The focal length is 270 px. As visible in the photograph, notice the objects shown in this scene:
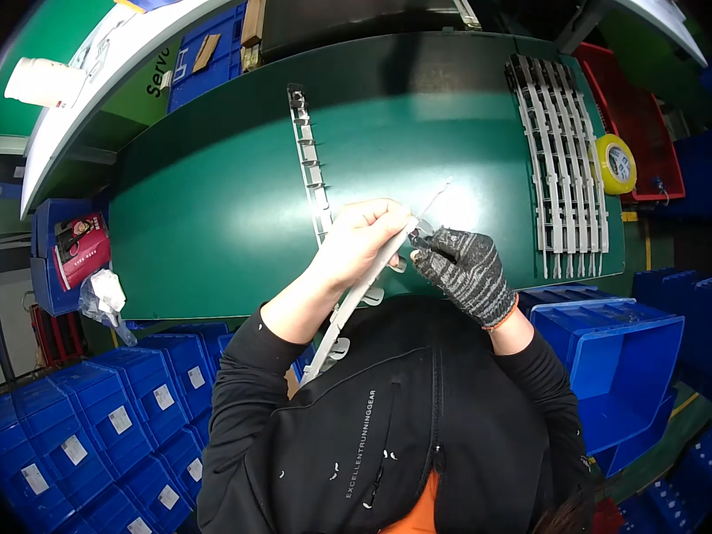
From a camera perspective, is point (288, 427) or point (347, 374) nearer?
point (288, 427)

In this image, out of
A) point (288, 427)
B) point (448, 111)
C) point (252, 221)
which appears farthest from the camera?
point (252, 221)

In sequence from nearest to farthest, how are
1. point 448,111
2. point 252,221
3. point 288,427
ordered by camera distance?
1. point 288,427
2. point 448,111
3. point 252,221

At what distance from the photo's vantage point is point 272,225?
1.767ft

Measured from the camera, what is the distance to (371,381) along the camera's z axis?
0.764ft

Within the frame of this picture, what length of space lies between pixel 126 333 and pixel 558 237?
1.291 metres

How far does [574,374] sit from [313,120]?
813 mm

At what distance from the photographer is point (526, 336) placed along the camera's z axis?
0.844 feet

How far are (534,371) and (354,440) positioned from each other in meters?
0.234

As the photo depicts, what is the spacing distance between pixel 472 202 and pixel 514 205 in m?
0.089

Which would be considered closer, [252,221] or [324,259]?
[324,259]

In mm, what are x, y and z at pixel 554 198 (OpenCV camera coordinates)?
(364, -130, 392)

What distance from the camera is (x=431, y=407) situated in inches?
7.86

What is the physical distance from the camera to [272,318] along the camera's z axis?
0.295 m

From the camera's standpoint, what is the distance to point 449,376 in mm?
228

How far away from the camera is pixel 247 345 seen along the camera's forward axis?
11.91 inches

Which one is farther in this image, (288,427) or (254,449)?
(288,427)

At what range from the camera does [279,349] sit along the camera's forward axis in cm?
30.9

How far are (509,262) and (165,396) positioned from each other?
140.6 centimetres

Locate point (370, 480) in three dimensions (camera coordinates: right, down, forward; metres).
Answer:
(0.009, 0.151, 0.150)

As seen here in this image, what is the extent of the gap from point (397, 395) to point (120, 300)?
3.074 ft

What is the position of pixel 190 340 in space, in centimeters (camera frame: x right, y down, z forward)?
(-89.0, 38.7, 122.6)

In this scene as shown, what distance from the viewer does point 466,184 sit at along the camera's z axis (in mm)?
468
